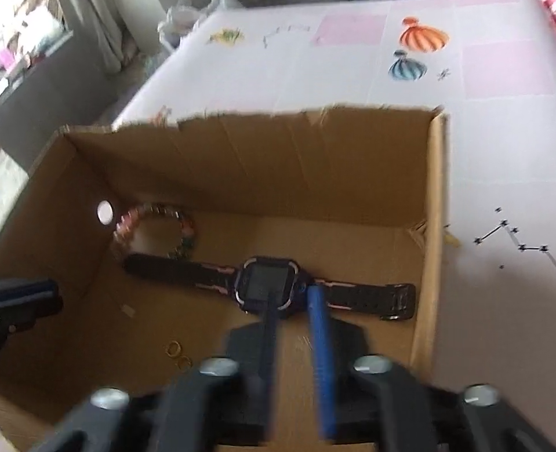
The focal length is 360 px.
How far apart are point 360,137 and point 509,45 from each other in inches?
11.23

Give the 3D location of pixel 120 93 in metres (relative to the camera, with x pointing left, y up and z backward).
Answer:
(0.738, 0.611, -1.463)

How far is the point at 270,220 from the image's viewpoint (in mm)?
283

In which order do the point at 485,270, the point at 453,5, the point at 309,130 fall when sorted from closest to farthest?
1. the point at 309,130
2. the point at 485,270
3. the point at 453,5

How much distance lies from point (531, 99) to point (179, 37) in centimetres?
148.0

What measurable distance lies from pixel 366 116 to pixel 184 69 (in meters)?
0.383

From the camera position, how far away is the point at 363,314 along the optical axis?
0.222m

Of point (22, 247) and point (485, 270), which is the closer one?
point (485, 270)

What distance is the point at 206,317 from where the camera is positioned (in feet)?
0.832

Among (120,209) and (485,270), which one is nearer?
(485,270)

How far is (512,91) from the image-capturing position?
267 millimetres

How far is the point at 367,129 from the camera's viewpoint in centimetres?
17.4

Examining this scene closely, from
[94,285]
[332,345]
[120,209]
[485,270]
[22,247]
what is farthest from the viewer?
[120,209]

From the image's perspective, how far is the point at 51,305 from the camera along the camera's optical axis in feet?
0.606

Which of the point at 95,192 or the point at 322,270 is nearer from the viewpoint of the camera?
the point at 322,270

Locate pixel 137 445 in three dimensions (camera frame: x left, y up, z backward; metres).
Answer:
(0.032, -0.050, -0.065)

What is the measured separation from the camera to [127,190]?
1.038ft

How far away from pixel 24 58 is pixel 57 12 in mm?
359

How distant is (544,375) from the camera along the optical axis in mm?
159

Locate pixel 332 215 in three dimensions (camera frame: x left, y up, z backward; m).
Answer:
(-0.039, 0.008, -0.256)

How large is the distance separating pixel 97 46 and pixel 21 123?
56.4cm

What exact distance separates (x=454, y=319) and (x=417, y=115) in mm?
132

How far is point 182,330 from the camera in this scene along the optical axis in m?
0.253
